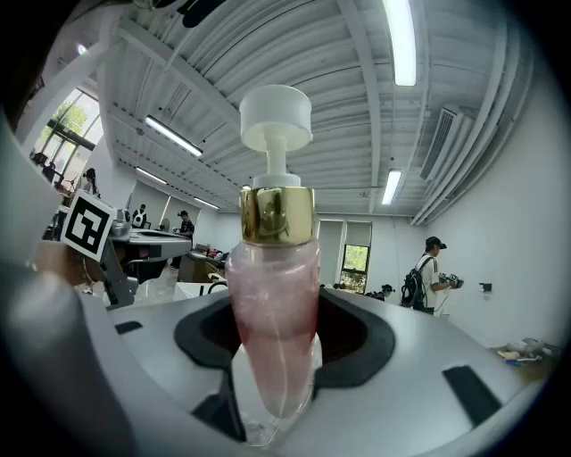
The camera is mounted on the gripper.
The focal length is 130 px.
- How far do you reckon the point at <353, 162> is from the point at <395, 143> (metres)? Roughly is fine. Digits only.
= 0.7
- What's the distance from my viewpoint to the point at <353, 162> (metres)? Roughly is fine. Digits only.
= 2.0
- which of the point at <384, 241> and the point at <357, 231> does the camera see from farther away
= point at <357, 231>
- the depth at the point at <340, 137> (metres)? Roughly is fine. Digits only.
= 1.6
